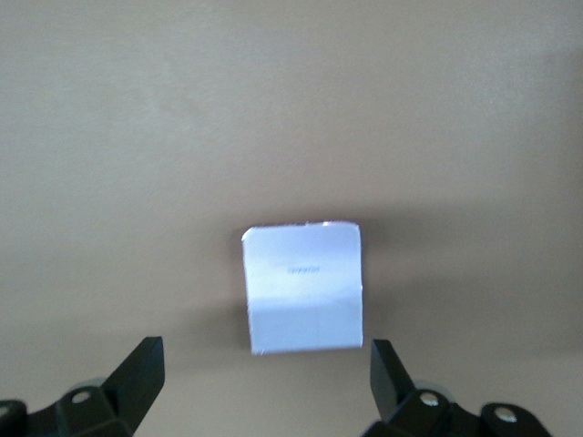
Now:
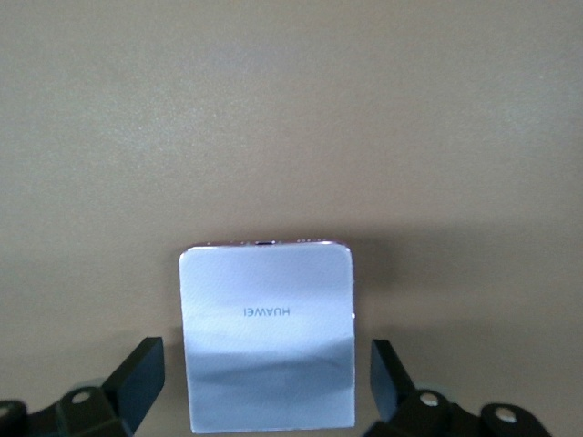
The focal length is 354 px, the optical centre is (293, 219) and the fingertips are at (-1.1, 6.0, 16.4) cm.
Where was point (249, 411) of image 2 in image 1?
[294, 336]
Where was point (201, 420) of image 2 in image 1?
[259, 343]
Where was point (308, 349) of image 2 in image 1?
[331, 294]
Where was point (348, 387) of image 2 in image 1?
[358, 319]
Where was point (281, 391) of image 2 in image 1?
[313, 323]
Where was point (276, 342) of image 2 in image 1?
[309, 290]
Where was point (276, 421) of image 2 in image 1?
[310, 342]
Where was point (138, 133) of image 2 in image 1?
[207, 149]
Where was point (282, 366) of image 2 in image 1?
[314, 306]
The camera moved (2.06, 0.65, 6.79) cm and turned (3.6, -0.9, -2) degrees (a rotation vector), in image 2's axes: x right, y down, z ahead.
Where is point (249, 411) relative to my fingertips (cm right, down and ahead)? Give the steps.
Same point in image 1: (294, 336)
Lens distortion: small
Without the rotation = (294, 336) rotated by (-3.6, 0.9, 2) degrees = (295, 361)
Shift in y = 361 - 411 = -50 px
Pixels from centre = 361 - 219 = 142 px
Depth = (focal length · move down - pixels from centre · move ahead) / shift = (354 · 0.65 - 142 · 6.79) / (-50) = (230.1 - 964.18) / (-50) = -734.08 / (-50) = 14.7 cm
Right of the camera = (x - centre x) · depth / focal length = (249 - 293) · 14.7 / 354 = -1.8 cm
Down from the camera = (y - centre y) · depth / focal length = (411 - 219) · 14.7 / 354 = 8.0 cm
From the fingertips = (right, down, depth) - fingertips = (-1.8, 8.0, 14.7) - (-1.1, 6.0, 16.4) = (-0.7, 2.0, -1.7) cm
Is that point where the fingertips would close? no
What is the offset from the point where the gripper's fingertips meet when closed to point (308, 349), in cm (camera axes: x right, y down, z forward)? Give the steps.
Same point in image 1: (331, 294)
Lens distortion: small
Without the rotation = (331, 294) rotated by (-3.6, 0.9, 2) degrees = (334, 319)
Shift in y = 319 - 349 = -30 px
Pixels from centre = 319 - 219 = 100 px
Depth = (focal length · move down - pixels from centre · move ahead) / shift = (354 · 0.65 - 100 · 6.79) / (-30) = (230.1 - 679) / (-30) = -448.9 / (-30) = 15.0 cm
Right of the camera = (x - centre x) · depth / focal length = (308 - 293) · 15.0 / 354 = 0.6 cm
Down from the camera = (y - centre y) · depth / focal length = (349 - 219) · 15.0 / 354 = 5.5 cm
From the fingertips = (right, down, depth) - fingertips = (0.6, 5.5, 15.0) - (-1.1, 6.0, 16.4) = (1.7, -0.5, -1.4) cm
Is that point where the fingertips would close? yes
